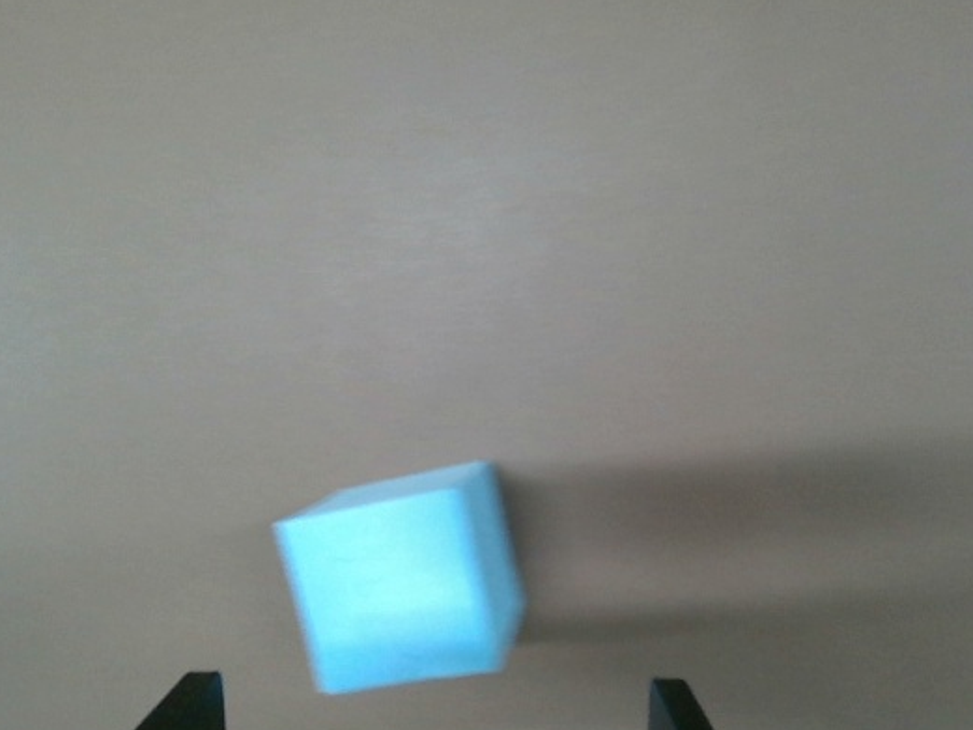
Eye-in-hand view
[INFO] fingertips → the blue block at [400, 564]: 6 cm
